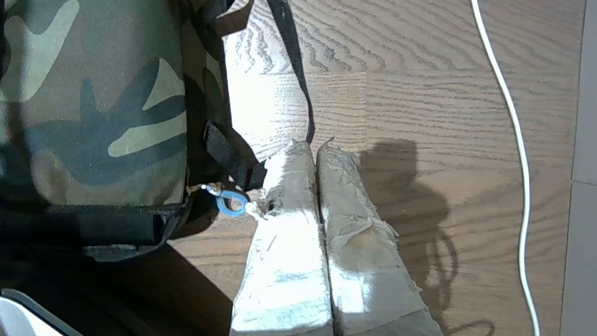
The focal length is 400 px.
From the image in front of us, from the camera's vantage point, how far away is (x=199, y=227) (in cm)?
54.2

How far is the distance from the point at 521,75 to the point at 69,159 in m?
0.535

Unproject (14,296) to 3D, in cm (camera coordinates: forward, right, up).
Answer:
(29.3, -21.9, -9.8)

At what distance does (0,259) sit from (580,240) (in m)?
0.675

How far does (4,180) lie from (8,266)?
0.077 metres

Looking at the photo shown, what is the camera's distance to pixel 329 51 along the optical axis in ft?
1.712

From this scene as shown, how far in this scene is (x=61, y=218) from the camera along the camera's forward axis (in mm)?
376

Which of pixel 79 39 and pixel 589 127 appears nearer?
pixel 79 39

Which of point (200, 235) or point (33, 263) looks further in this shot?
point (200, 235)

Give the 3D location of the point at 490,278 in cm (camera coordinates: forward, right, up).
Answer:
(55.5, 26.2, -15.1)

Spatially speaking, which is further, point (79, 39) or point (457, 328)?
point (457, 328)

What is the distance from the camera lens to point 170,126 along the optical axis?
382 mm

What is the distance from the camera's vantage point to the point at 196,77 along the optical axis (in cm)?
43.3

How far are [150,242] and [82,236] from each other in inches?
2.61

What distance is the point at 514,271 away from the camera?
0.554 m

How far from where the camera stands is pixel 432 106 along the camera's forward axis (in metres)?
0.530

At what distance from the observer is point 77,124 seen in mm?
355
